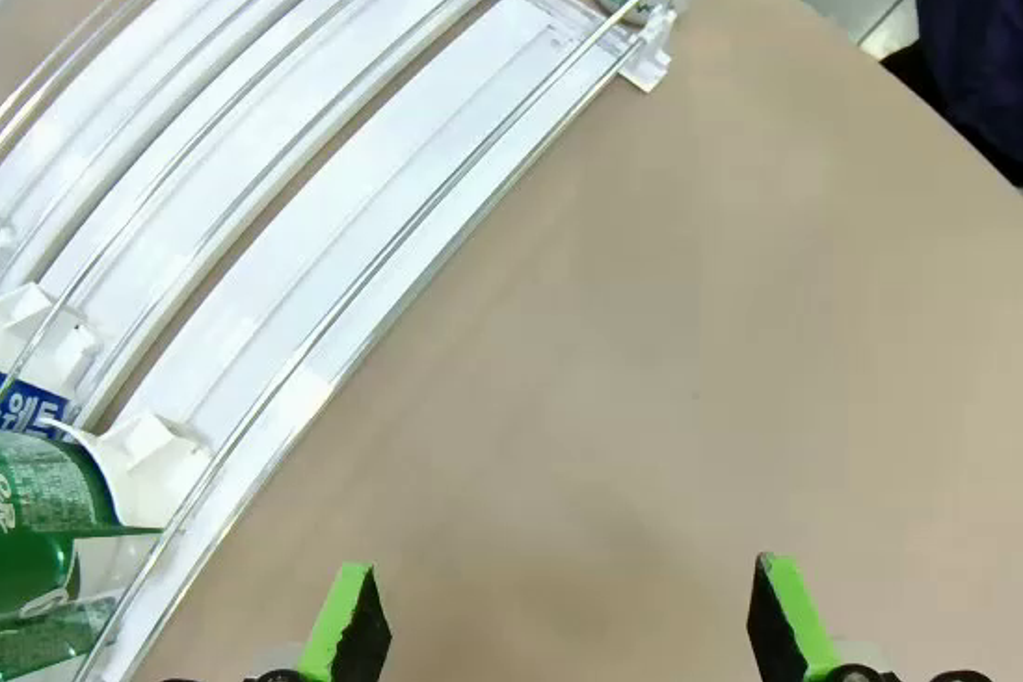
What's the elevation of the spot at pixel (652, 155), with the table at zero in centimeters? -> 0.0 cm
